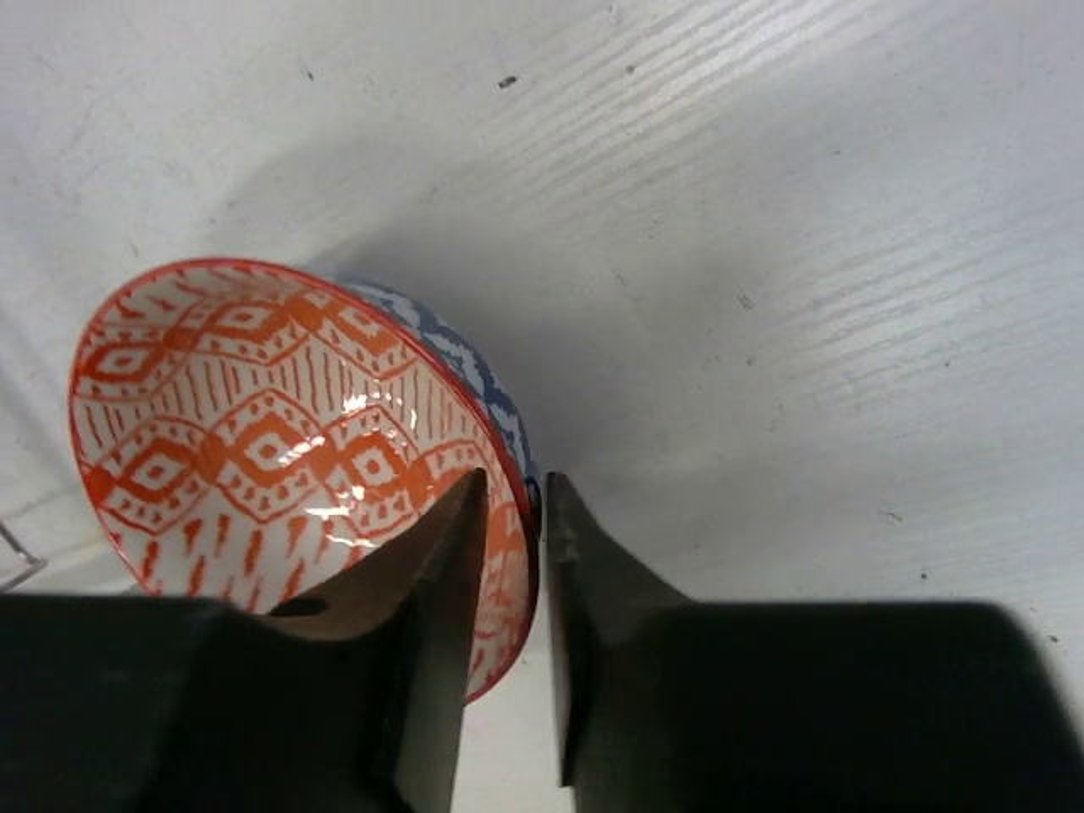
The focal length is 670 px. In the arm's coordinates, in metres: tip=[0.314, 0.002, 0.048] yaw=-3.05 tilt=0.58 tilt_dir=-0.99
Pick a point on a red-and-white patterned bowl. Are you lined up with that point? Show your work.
Red-and-white patterned bowl: pixel (265, 431)
Where the gripper would land: (559, 430)
Gap right in the picture ≈ -0.076 m
Gap up in the picture ≈ 0.000 m
Picture right, in the arm's axes = (cos(yaw), sin(yaw)) = (cos(-3.05), sin(-3.05)) = (-0.996, -0.091)
Picture up, in the arm's axes = (-sin(yaw), cos(yaw)) = (0.091, -0.996)
Move = gap right × picture right + gap up × picture up = -0.076 × (-0.996, -0.091) + 0.000 × (0.091, -0.996) = (0.076, 0.007) m
Goal = tip + move = (0.314, 0.002) + (0.076, 0.007) = (0.390, 0.009) m
Distance to move = √(0.076² + 0.007²) = 0.076 m
Lined up (within 0.02 m)? 0.076 ≥ 0.02, so no
